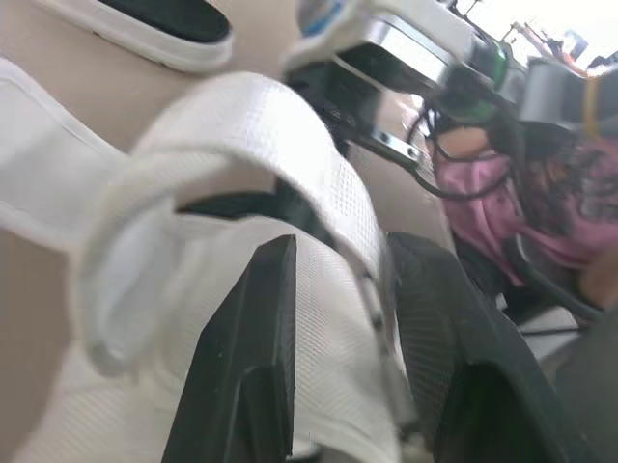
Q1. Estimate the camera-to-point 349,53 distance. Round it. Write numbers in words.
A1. seventeen centimetres

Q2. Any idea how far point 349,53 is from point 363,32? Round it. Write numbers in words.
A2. two centimetres

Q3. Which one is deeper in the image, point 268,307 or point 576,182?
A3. point 576,182

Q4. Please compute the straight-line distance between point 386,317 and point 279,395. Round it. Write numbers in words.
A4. four centimetres

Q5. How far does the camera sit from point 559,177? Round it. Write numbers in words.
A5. eighty-three centimetres

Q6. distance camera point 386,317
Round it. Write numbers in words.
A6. nine centimetres

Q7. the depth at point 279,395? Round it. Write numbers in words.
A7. six centimetres

